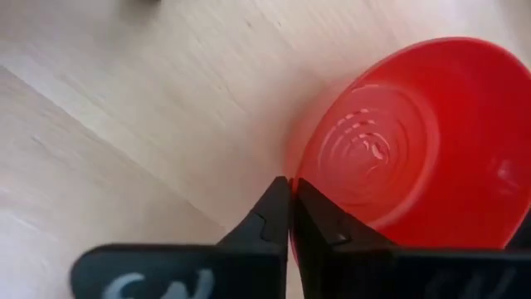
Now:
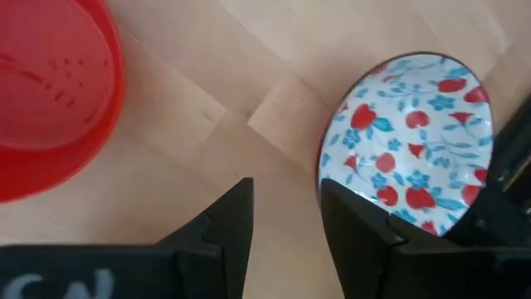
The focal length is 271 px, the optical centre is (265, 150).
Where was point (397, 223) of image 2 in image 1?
on the gripper
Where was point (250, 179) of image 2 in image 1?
on the gripper
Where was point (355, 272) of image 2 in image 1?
on the gripper
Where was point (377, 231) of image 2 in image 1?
on the gripper
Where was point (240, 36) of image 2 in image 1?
out of view
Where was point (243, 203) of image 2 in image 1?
on the gripper
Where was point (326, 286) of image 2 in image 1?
out of view
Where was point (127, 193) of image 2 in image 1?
out of view
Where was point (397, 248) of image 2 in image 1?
on the gripper
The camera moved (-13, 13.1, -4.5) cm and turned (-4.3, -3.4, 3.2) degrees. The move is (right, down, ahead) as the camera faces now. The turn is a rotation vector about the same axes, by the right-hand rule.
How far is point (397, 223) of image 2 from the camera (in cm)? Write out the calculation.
Match in image 1: it moves with the camera, so can't triangulate
Estimated depth ≈ 6.9 cm
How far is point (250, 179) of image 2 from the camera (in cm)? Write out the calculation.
Match in image 1: it moves with the camera, so can't triangulate
Estimated depth ≈ 10.2 cm
